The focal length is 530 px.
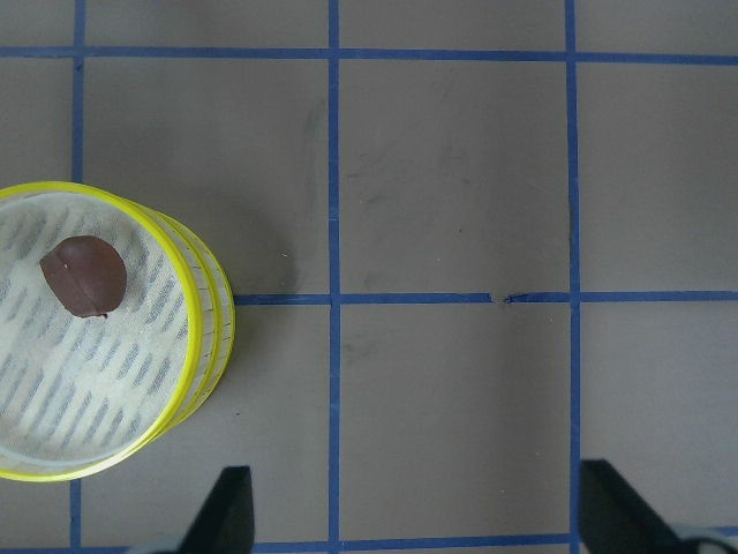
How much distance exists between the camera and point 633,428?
527 mm

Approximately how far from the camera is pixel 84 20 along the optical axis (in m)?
0.502

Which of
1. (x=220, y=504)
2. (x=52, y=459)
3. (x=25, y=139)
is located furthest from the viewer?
(x=25, y=139)

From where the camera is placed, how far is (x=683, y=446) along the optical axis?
530mm

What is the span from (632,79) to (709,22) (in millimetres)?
101

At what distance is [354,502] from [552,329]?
25.6cm

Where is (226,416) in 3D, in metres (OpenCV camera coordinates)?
(-0.142, 0.136, 0.508)

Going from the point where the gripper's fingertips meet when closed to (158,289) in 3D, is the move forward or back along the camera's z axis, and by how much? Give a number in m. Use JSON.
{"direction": "forward", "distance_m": 0.261}

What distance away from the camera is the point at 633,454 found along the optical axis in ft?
1.730

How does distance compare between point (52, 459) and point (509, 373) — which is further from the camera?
point (509, 373)

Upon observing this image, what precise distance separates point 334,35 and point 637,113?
0.308 m

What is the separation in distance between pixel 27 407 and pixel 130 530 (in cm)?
16.9

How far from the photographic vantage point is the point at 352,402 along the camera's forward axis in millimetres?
514

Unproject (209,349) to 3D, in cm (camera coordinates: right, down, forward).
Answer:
(-13.2, 6.0, 42.1)

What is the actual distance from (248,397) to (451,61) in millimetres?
379

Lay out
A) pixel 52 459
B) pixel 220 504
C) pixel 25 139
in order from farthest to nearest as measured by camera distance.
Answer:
pixel 25 139 > pixel 52 459 > pixel 220 504

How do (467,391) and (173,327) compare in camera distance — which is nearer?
(173,327)

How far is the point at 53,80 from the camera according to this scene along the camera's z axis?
1.641 ft

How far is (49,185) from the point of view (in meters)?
0.383

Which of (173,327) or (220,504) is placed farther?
(173,327)

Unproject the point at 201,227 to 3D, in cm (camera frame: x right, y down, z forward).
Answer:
(-16.6, -4.3, 50.7)

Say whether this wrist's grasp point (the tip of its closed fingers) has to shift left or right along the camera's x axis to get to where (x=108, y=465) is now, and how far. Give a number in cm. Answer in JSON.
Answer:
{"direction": "left", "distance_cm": 20.3}

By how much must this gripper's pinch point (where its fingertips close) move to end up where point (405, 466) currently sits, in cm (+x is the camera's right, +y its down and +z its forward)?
(1.8, 12.7, 35.6)

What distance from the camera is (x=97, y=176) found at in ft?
1.647

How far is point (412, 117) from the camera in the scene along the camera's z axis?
517 millimetres

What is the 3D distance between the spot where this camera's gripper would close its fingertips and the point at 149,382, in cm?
32.2

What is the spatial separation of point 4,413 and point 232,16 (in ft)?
1.307
